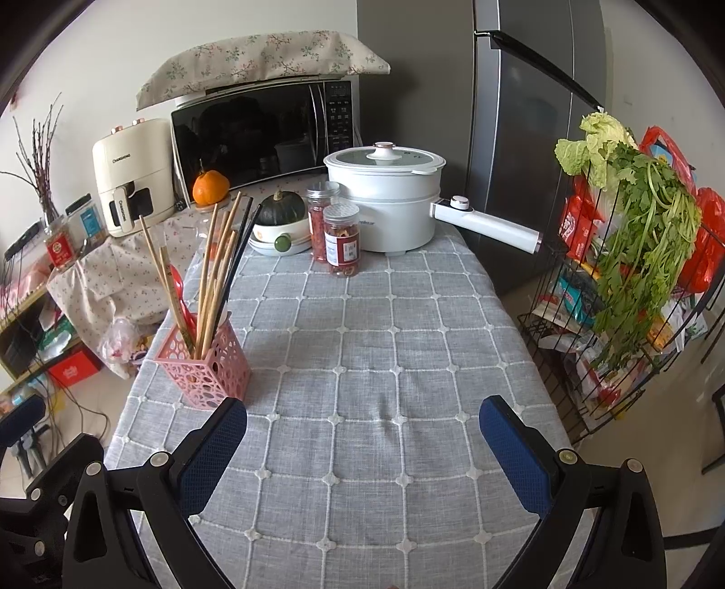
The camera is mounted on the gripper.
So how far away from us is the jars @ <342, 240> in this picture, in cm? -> Roughly 43 cm.
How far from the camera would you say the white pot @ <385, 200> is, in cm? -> The white pot @ <385, 200> sits about 44 cm away.
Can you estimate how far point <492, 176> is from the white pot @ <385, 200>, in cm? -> Roughly 30 cm in a straight line.
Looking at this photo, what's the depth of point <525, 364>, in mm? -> I'd estimate 333 mm.
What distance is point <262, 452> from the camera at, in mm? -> That's 263 mm.
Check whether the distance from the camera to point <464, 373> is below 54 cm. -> Yes
